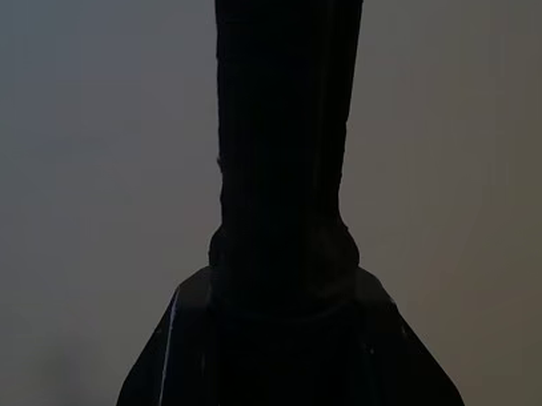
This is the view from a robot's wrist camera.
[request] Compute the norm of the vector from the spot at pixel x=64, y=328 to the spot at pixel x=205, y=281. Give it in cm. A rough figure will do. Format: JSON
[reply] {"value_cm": 23}
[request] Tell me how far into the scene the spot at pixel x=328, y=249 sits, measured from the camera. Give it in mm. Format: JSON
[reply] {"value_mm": 73}
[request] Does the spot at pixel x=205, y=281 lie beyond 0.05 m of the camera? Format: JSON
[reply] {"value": true}
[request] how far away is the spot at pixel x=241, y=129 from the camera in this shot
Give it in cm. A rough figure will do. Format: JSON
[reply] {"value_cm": 6}
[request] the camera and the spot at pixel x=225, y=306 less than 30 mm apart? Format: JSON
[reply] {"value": false}
